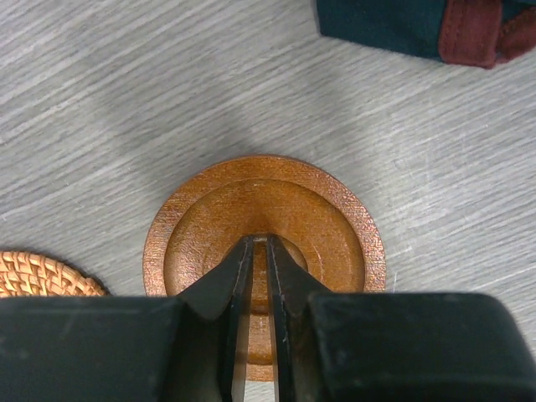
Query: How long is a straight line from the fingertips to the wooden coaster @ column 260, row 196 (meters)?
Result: 0.023 meters
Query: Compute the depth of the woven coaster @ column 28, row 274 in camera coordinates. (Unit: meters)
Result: 0.160 meters
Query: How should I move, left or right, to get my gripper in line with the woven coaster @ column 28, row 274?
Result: left
